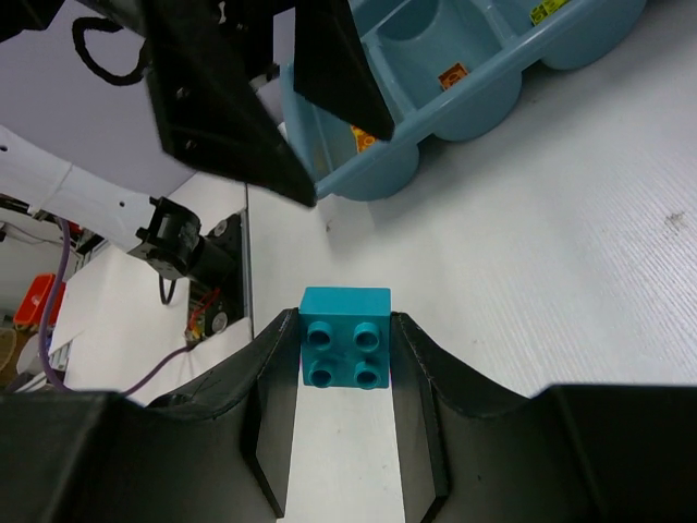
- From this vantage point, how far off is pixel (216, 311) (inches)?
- 23.6 in
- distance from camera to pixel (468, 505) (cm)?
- 6.0 cm
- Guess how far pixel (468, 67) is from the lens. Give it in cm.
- 50.6 cm
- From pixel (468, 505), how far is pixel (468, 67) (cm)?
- 53.5 cm
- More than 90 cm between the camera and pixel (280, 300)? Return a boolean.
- false
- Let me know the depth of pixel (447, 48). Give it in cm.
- 55.2 cm
